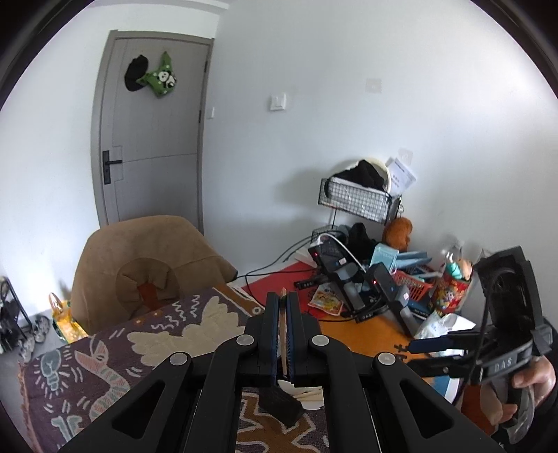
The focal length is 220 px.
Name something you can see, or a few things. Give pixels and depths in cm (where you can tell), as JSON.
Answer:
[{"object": "black lever handle", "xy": [107, 163], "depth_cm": 100.5}, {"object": "grey door", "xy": [153, 132], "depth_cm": 117.3}, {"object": "black holder", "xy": [281, 406], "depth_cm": 23.7}, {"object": "tan upholstered chair", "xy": [146, 265], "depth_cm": 55.9}, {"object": "wooden chopstick", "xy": [283, 335]}]

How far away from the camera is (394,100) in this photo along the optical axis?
1.786 feet

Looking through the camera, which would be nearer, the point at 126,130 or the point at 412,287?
the point at 412,287

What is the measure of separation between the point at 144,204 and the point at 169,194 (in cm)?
22.0

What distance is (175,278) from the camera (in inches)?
23.20

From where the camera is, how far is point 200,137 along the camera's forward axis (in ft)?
4.76

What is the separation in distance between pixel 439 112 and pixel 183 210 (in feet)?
5.75

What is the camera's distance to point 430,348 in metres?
0.19

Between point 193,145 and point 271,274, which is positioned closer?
point 271,274

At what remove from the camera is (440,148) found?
497 millimetres

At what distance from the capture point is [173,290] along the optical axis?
23.28 inches

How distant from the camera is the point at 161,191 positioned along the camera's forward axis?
1404 mm

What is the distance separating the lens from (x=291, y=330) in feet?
0.28

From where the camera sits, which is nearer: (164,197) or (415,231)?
(415,231)

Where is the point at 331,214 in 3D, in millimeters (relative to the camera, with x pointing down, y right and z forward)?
(-118, 212, 873)

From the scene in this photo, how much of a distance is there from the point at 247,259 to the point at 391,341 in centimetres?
110.2

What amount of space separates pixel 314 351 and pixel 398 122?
77.4 centimetres

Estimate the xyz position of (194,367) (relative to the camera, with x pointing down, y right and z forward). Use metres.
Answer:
(0.045, -0.031, 0.063)
